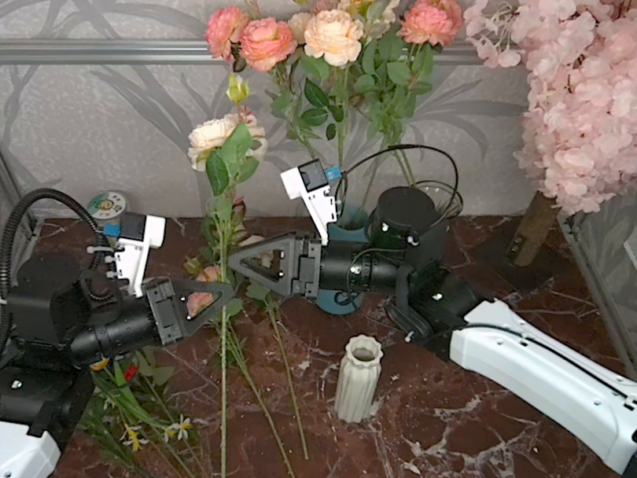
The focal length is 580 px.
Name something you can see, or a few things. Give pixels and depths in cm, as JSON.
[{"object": "small white yellow flowers", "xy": [129, 439], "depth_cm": 85.3}]
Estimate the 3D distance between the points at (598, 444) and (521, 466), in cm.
45.8
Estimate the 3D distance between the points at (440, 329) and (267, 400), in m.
0.464
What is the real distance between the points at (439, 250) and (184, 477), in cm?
54.0
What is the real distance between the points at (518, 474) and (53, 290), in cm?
74.4
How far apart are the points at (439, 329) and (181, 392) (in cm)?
53.9
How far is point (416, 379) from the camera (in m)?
0.998
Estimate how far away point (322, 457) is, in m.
0.904
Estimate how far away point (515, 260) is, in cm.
114.0
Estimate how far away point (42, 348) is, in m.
0.536
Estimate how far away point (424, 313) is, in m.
0.576
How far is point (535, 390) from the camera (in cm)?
51.7
